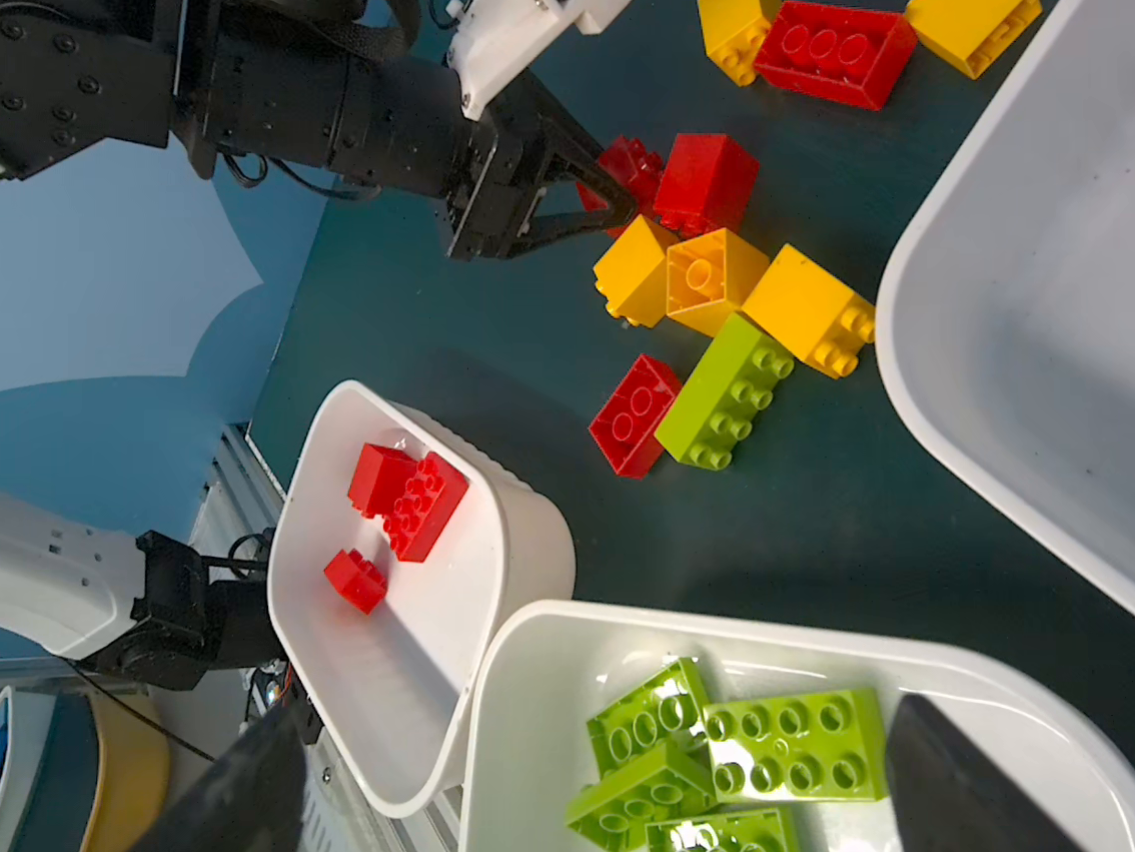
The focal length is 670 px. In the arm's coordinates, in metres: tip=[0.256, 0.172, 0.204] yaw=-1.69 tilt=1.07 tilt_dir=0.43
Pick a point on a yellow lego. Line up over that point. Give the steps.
Yellow lego: pixel (979, 7)
Going straight down, the gripper lands at: (967, 678)
Gap right in the image: about 0.054 m
Gap up in the image: about 0.224 m
Image right, in the arm's axes = (cos(yaw), sin(yaw)) = (cos(-1.69), sin(-1.69)) = (-0.119, -0.993)
Image up, in the arm's axes = (-sin(yaw), cos(yaw)) = (0.993, -0.119)
Move = gap right * image right + gap up * image up = 0.054 * (-0.119, -0.993) + 0.224 * (0.993, -0.119) = (0.216, -0.080) m
Goal = tip + move = (0.256, 0.172) + (0.216, -0.080) = (0.472, 0.092) m
Distance to move = sqrt(0.216^2 + (-0.080)^2) = 0.230 m
Lined up before the move (within 0.02 m)? 0.230 >= 0.02, so no
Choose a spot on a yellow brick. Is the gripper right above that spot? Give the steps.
Yellow brick: pixel (806, 307)
Going straight down, the gripper lands at: (967, 678)
Gap right in the image: about -0.025 m
Gap up in the image: about 0.126 m
Image right, in the arm's axes = (cos(yaw), sin(yaw)) = (cos(-1.69), sin(-1.69)) = (-0.119, -0.993)
Image up, in the arm's axes = (-sin(yaw), cos(yaw)) = (0.993, -0.119)
Move = gap right * image right + gap up * image up = -0.025 * (-0.119, -0.993) + 0.126 * (0.993, -0.119) = (0.128, 0.010) m
Goal = tip + move = (0.256, 0.172) + (0.128, 0.010) = (0.384, 0.182) m
Distance to move = sqrt(0.128^2 + 0.010^2) = 0.128 m
Lined up (within 0.02 m)? 0.128 >= 0.02, so no
